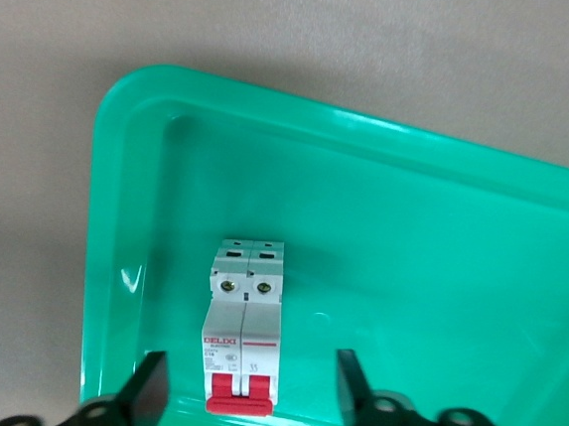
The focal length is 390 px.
(1) Give an estimate of the overall length of the circuit breaker at pixel (241, 327).
Solution: 89 millimetres.
(2) Can the hand, opened 49 millimetres, get around the circuit breaker at pixel (241, 327)? Return a boolean.
Solution: True
